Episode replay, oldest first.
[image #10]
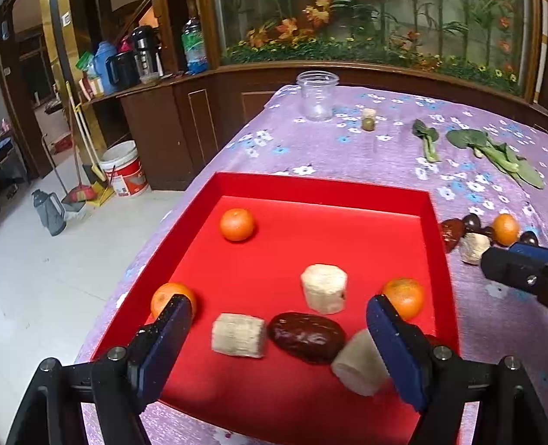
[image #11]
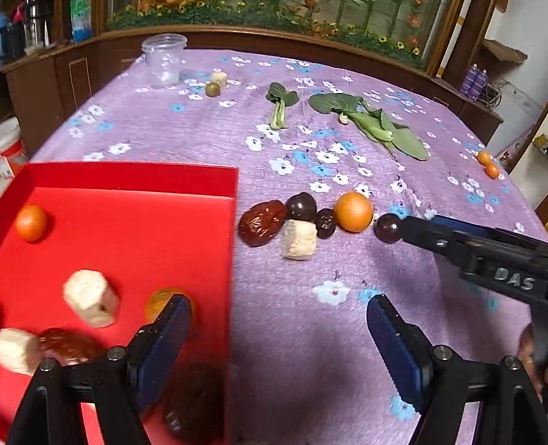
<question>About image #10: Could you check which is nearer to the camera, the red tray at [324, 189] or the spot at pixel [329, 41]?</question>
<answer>red tray at [324, 189]</answer>
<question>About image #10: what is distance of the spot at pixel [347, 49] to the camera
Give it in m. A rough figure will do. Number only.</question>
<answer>1.11</answer>
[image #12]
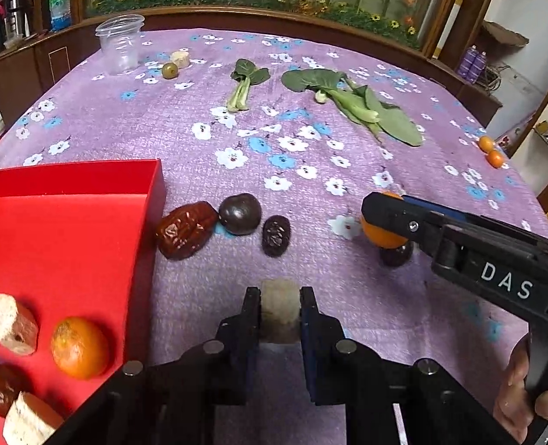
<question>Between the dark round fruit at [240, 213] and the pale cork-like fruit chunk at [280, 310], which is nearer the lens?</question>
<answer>pale cork-like fruit chunk</answer>
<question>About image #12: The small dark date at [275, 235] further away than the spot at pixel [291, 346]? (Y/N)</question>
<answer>Y</answer>
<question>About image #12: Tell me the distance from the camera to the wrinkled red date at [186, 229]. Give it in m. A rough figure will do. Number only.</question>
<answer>0.15</answer>
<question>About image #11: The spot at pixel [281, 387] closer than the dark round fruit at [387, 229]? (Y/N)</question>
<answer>Y</answer>
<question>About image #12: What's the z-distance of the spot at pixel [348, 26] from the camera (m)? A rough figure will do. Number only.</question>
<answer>1.00</answer>
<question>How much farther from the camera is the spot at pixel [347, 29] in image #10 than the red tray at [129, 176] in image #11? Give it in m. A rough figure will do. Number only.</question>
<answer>0.83</answer>
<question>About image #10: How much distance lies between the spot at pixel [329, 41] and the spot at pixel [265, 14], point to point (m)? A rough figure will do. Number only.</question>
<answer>0.36</answer>
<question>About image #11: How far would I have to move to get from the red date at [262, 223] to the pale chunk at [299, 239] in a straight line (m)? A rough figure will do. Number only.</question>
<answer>0.03</answer>
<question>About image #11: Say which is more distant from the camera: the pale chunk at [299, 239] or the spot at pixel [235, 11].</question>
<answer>spot at pixel [235, 11]</answer>
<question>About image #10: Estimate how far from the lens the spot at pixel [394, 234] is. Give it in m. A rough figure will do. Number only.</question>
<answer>0.24</answer>
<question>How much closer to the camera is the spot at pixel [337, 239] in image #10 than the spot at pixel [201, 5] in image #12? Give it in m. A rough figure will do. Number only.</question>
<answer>0.62</answer>
